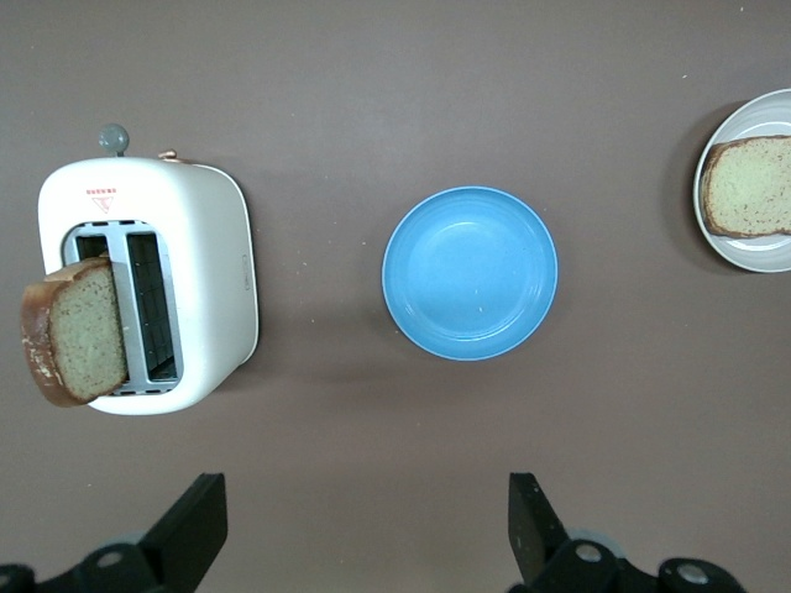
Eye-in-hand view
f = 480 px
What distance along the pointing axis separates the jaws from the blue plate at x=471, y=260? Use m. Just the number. 0.398
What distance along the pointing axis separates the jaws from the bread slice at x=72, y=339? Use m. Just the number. 0.190
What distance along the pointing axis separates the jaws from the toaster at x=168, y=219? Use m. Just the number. 0.235
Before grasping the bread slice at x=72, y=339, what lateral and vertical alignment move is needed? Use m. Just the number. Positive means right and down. (-0.233, -0.018)
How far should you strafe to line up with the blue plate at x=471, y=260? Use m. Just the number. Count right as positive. 0.093
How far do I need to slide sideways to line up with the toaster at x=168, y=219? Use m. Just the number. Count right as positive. -0.179
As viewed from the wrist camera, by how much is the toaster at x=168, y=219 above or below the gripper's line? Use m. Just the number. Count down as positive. -0.109
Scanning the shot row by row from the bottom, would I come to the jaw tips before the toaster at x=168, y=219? yes
